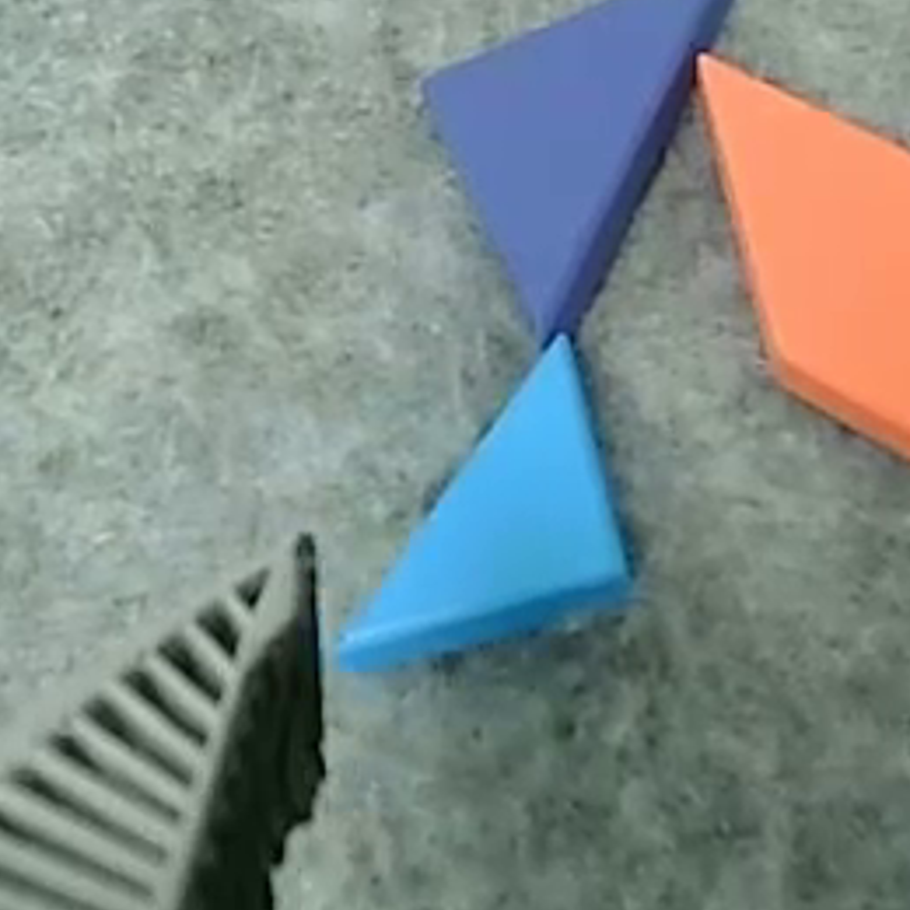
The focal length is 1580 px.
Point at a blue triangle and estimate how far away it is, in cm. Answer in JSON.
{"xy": [516, 537], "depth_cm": 18.0}
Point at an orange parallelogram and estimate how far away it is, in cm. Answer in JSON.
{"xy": [876, 281], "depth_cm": 19.1}
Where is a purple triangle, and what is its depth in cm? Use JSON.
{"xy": [582, 117], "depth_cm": 21.1}
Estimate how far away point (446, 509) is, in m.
0.18
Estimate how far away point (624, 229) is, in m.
0.21
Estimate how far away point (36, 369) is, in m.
0.21
